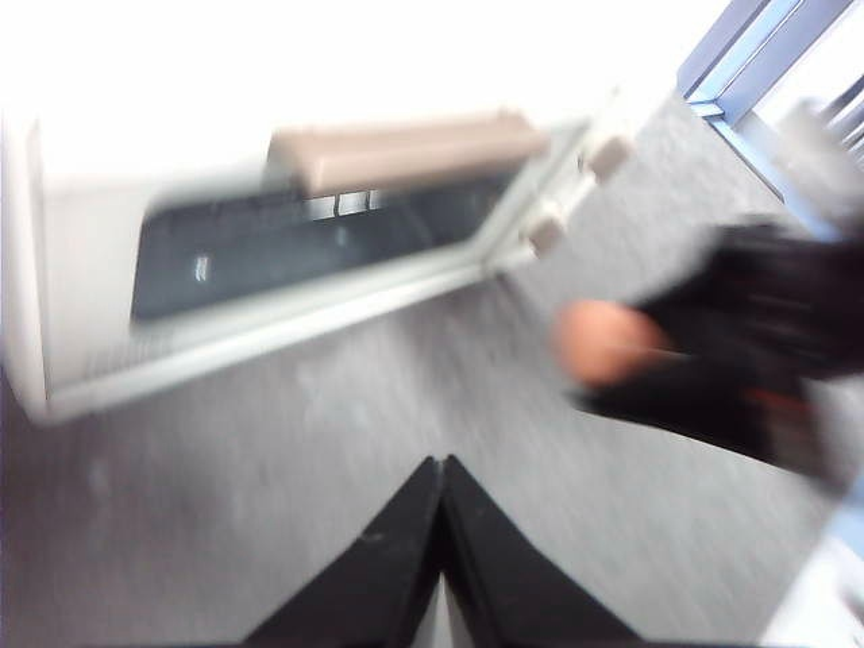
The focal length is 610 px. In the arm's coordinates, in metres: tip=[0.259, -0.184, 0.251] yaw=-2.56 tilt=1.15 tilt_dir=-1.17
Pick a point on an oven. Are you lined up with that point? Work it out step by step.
Oven: pixel (81, 270)
Where the gripper would land if it went straight down: below the image
Offset right in the image ≈ -0.107 m
Offset up in the image ≈ 0.104 m
Image right, in the arm's axes = (cos(yaw), sin(yaw)) = (cos(-2.56), sin(-2.56)) = (-0.836, -0.549)
Image up, in the arm's axes = (-sin(yaw), cos(yaw)) = (0.549, -0.836)
Move = offset right · image right + offset up · image up = -0.107 · (-0.836, -0.549) + 0.104 · (0.549, -0.836) = (0.147, -0.028) m
Goal = tip + move = (0.259, -0.184) + (0.147, -0.028) = (0.406, -0.212) m
Distance to move = √(0.147² + (-0.028)²) = 0.150 m
Lined up (within 0.02 m)? 0.150 ≥ 0.02, so no
